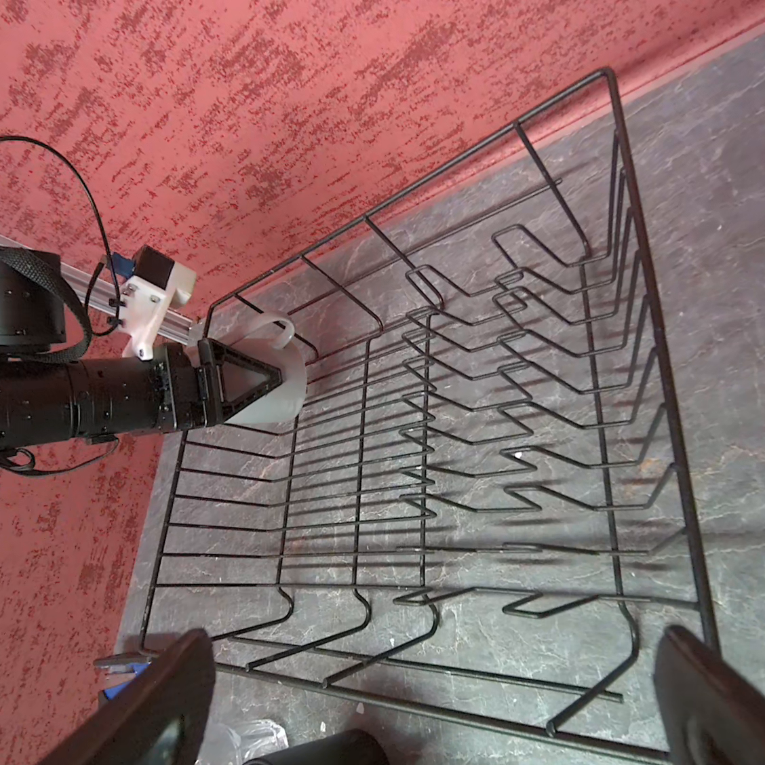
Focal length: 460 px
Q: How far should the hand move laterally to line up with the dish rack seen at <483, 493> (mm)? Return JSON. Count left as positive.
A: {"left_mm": -49}
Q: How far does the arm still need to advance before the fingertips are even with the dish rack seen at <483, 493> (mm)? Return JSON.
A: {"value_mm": 238}
